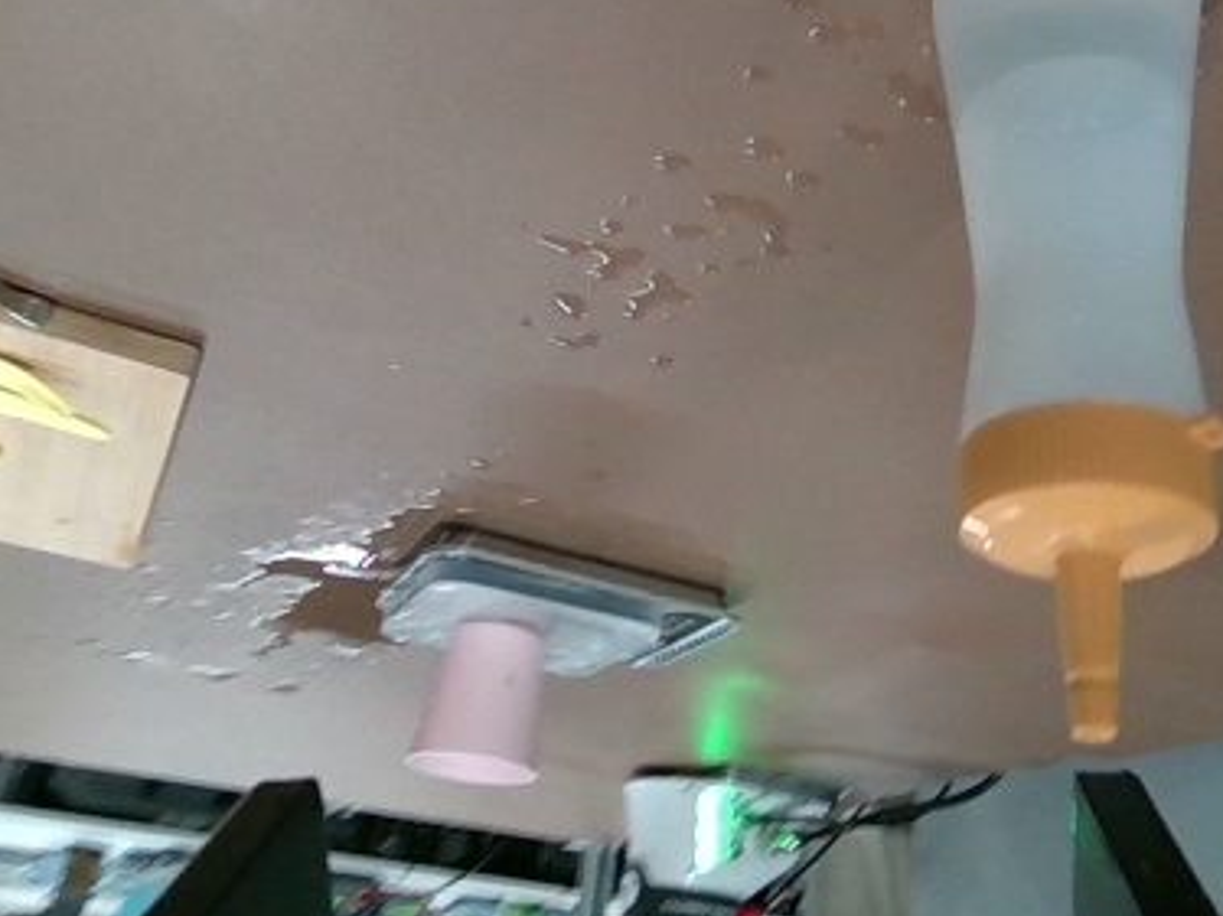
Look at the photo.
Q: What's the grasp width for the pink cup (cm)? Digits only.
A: 6.4
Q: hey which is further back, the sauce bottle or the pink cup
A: pink cup
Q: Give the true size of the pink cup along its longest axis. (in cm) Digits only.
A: 9.3
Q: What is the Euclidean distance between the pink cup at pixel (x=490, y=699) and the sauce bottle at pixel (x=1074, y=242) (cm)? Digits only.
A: 55.7
